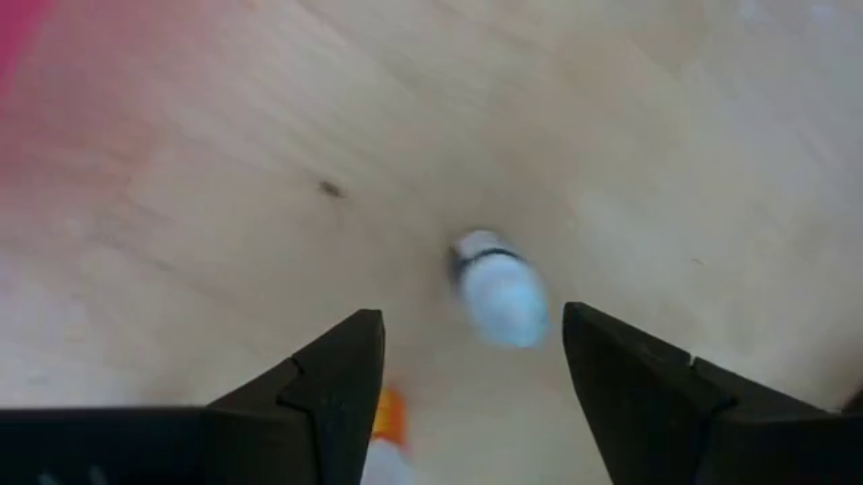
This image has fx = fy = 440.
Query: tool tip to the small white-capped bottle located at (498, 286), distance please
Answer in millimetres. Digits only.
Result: 13
